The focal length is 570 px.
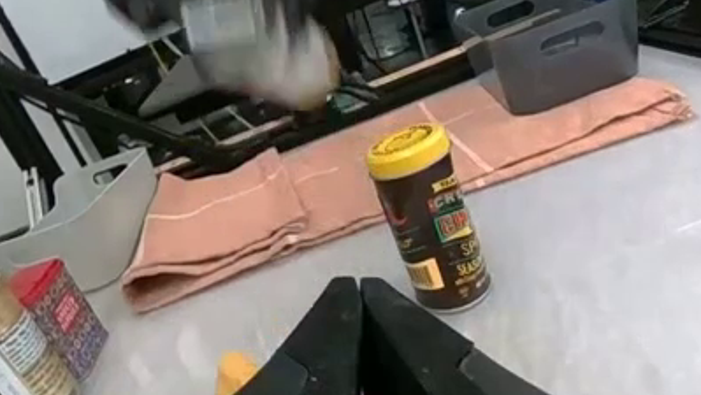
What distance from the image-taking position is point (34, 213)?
683mm

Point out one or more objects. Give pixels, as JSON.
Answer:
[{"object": "held jar", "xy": [252, 43]}]

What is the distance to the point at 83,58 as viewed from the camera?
287.5cm

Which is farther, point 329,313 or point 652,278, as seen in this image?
point 652,278

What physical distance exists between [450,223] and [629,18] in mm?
345

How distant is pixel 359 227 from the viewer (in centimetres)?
50.1

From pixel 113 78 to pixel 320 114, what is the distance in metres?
2.585

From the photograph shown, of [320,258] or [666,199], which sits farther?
[320,258]

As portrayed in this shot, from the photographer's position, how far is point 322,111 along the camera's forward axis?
0.798 metres

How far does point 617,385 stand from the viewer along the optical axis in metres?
0.278

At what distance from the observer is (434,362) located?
7.2 cm

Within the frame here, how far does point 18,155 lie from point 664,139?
0.717 metres

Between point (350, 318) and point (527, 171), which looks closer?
point (350, 318)

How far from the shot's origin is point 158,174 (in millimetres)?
774

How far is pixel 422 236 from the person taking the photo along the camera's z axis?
342 millimetres

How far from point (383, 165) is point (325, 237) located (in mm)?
188

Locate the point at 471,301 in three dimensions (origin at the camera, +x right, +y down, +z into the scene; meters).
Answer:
(0.075, 0.065, 0.362)

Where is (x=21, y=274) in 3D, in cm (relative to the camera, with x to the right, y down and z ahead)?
(-26.6, 6.2, 44.1)
